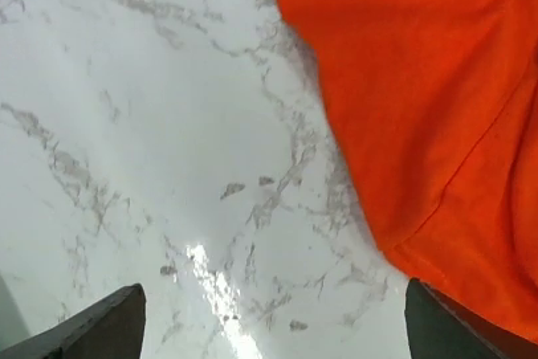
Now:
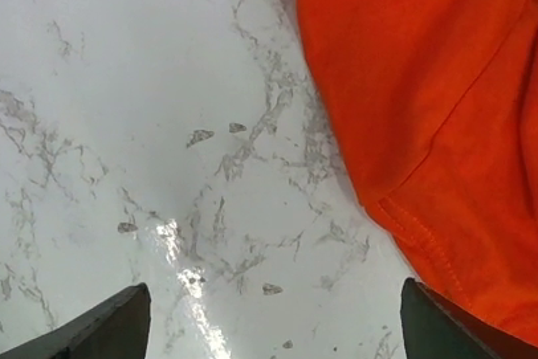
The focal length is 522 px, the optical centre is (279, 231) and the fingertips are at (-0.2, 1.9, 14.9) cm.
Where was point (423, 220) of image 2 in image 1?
[436, 263]
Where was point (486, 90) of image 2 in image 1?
[494, 144]
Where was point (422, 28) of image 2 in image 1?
[432, 88]
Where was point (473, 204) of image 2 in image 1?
[483, 249]
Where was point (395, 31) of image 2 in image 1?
[408, 92]
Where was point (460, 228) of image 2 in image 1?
[471, 271]
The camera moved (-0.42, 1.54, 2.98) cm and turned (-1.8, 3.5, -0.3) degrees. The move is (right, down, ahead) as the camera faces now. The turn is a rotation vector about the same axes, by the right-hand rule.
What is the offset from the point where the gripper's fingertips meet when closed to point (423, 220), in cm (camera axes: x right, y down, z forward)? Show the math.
In image 1: (436, 263)
Lens distortion: small
Without the rotation = (436, 263) rotated by (1.8, -3.5, 0.3) degrees = (401, 247)
Disparity in y = 247 − 220 = 27 px
Pixels from centre = 247 − 231 = 16 px
Depth = (focal length × move down − pixels from centre × move ahead) / disparity = (522 × 1.54 − 16 × 2.98) / 27 = (803.88 − 47.68) / 27 = 756.2 / 27 = 28.0 cm
Right of the camera = (x − centre x) × depth / focal length = (423 − 279) × 28.0 / 522 = 7.7 cm
Down from the camera = (y − centre y) × depth / focal length = (220 − 231) × 28.0 / 522 = -0.6 cm
Offset = (right, down, depth) − fingertips = (7.7, -0.6, 28.0) − (-0.2, 1.9, 14.9) = (7.9, -2.5, 13.1) cm
Would closing now pinch that exact spot? no
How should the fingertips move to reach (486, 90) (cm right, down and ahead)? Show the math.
In image 1: (494, 144)
Lens distortion: small
Without the rotation = (494, 144) rotated by (1.8, -3.5, 0.3) degrees = (459, 130)
Disparity in y = 130 − 90 = 40 px
Pixels from centre = 130 − 231 = -101 px
Depth = (focal length × move down − pixels from centre × move ahead) / disparity = (522 × 1.54 − (-101) × 2.98) / 40 = (803.88 − (-300.98)) / 40 = 1104.86 / 40 = 27.6 cm
Right of the camera ≈ 11.1 cm
Down from the camera ≈ -7.5 cm
Offset = (right, down, depth) − fingertips = (11.1, -7.5, 27.6) − (-0.2, 1.9, 14.9) = (11.3, -9.4, 12.7) cm
Would closing now pinch that exact spot? no
